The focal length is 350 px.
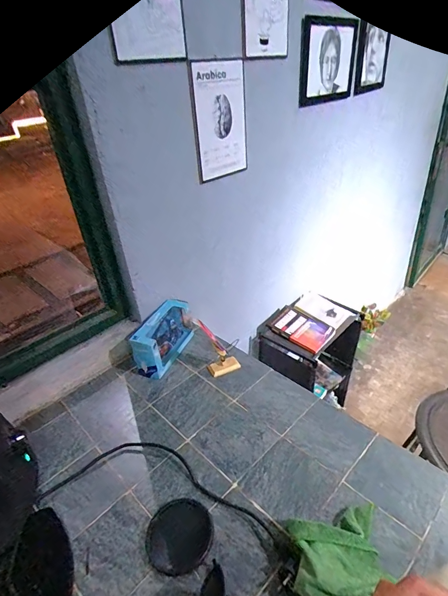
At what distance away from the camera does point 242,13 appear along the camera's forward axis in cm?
97.0

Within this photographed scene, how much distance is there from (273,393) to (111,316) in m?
0.539

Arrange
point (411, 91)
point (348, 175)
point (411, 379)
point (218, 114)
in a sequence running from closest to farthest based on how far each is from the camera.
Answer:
point (218, 114), point (348, 175), point (411, 91), point (411, 379)

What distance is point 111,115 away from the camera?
0.831 m

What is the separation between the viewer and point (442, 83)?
2237 mm

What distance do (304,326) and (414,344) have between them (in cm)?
152.0

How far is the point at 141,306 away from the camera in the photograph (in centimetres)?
114.1

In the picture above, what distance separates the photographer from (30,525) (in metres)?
0.673

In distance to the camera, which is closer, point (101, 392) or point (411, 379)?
point (101, 392)

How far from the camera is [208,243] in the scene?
51.76 inches

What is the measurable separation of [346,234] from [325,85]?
33.83 inches

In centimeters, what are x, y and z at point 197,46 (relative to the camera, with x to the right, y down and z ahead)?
(-6.8, -64.6, 91.0)

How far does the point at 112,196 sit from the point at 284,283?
1.076 m

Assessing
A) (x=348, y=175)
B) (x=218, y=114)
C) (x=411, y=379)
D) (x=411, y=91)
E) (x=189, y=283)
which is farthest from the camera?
(x=411, y=379)

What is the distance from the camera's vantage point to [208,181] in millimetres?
1116

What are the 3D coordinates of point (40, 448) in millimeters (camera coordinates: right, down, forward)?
(-413, 340, 799)

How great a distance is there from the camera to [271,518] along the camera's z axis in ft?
2.142

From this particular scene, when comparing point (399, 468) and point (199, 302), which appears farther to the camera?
point (199, 302)

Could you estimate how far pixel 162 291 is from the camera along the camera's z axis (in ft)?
4.014

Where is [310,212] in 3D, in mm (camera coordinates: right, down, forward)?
(410, -405, 1682)

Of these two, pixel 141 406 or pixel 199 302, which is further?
pixel 199 302

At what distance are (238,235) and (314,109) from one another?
1.885 ft

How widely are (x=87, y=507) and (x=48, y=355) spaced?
455 mm
